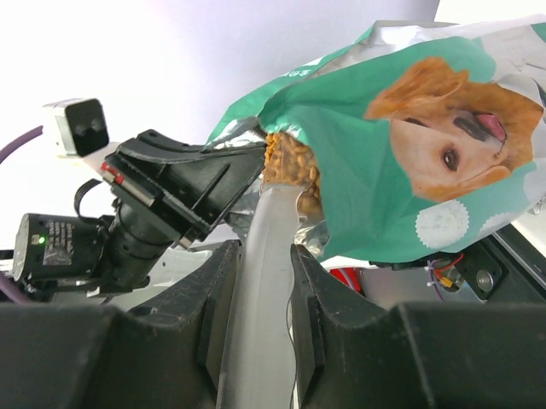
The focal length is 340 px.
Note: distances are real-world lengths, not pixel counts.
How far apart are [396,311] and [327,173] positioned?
139 millimetres

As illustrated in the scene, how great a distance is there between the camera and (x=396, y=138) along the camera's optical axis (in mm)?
193

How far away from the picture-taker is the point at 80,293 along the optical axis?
0.32 metres

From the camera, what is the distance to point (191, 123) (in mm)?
650

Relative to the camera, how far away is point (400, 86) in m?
0.19

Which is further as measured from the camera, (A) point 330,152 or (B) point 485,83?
(B) point 485,83

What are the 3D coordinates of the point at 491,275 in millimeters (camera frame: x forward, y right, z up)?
(462, 307, -101)

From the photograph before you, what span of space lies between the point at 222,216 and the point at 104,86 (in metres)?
0.45

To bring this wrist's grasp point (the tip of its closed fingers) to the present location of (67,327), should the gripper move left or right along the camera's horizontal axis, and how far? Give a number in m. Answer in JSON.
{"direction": "left", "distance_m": 0.016}

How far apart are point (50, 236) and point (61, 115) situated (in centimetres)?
10.0

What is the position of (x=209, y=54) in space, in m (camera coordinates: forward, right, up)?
(0.581, -0.107, 0.258)

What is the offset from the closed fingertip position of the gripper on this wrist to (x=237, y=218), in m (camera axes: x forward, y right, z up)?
(0.140, -0.026, 0.006)

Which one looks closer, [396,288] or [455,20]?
[455,20]

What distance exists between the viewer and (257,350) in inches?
3.98

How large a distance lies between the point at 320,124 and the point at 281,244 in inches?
2.84

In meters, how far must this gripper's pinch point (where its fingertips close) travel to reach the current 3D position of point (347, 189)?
0.06

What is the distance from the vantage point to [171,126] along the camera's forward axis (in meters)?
0.65

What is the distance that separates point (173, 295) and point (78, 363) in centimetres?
5.4

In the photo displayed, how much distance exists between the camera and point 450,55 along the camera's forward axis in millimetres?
189

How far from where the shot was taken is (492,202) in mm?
215

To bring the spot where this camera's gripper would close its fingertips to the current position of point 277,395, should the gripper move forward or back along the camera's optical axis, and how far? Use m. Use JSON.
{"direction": "back", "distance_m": 0.054}

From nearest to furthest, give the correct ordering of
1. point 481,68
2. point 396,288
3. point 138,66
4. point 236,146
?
point 481,68 → point 236,146 → point 138,66 → point 396,288

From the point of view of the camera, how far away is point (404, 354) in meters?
0.03

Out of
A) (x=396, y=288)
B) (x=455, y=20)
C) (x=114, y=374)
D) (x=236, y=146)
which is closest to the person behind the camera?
(x=114, y=374)

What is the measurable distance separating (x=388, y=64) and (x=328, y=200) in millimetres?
84

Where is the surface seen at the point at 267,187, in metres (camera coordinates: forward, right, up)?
(0.160, -0.002, 0.007)
